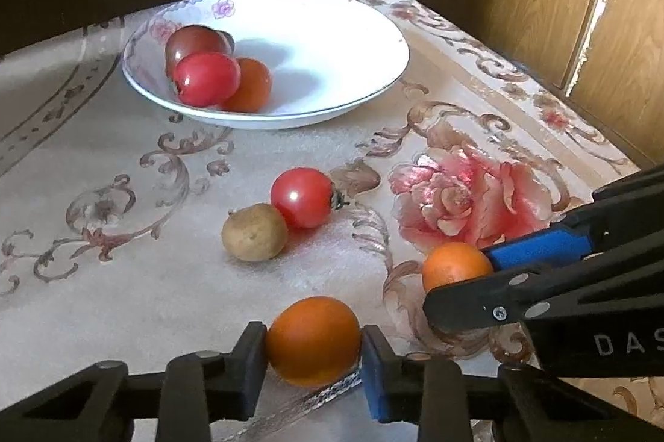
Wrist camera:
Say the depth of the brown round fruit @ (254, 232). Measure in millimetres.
187 mm
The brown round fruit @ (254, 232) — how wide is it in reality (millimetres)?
29 mm
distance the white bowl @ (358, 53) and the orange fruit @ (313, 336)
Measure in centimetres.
22.5 cm
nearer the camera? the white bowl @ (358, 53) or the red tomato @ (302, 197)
the red tomato
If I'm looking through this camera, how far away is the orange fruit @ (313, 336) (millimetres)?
142 mm
